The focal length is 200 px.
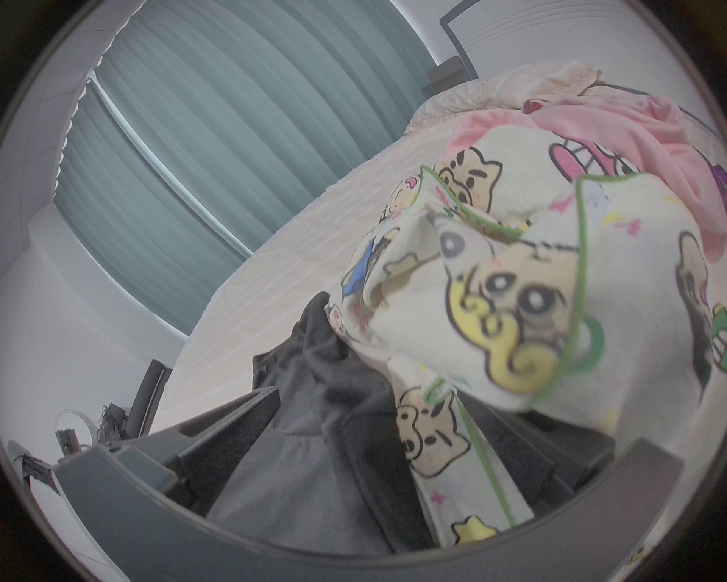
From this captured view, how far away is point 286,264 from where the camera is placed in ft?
1.465

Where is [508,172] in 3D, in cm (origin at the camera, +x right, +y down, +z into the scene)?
(6.1, -5.0, 6.2)

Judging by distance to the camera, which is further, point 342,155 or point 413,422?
point 342,155

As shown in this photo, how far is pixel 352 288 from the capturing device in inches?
4.71

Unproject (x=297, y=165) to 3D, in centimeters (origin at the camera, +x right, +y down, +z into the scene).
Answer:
(-40.8, -77.5, 105.2)

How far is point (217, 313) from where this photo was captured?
2.221 ft

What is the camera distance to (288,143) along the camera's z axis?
960mm

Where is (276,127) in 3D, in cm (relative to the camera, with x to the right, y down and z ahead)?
(-50.5, -96.1, 88.5)

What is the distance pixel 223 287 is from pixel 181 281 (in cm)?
95.0

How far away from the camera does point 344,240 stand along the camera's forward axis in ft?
1.056

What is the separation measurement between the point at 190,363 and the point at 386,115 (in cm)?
156.3

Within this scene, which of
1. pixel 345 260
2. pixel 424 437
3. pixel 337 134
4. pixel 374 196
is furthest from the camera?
pixel 337 134

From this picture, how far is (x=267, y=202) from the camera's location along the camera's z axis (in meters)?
1.172

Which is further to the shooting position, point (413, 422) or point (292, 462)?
point (292, 462)

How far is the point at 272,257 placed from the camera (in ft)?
1.984

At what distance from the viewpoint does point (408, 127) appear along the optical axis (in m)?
0.750

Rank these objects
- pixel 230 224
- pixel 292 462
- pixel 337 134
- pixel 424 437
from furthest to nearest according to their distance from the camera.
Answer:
pixel 230 224, pixel 337 134, pixel 292 462, pixel 424 437

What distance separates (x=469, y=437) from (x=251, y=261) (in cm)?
102.8

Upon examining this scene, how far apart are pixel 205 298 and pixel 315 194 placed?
4.807 feet

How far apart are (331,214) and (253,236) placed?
1.100 m

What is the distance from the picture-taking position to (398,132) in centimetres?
100.9

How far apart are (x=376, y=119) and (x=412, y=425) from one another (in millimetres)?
1384

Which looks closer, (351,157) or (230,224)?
(351,157)
